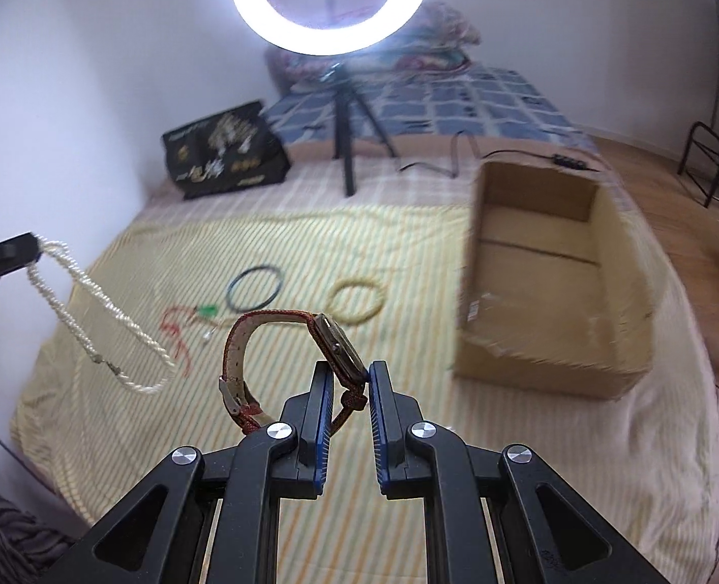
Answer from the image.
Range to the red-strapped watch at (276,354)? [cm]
Around 28.6 centimeters.
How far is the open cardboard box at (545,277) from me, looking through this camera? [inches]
About 11.2 inches from the camera.
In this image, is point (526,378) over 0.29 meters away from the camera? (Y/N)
N
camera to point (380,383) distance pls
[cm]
Its depth is about 10.3 centimeters.
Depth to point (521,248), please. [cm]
Roughly 31.5 centimeters.
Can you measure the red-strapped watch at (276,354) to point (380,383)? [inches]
Estimated: 8.0 inches.
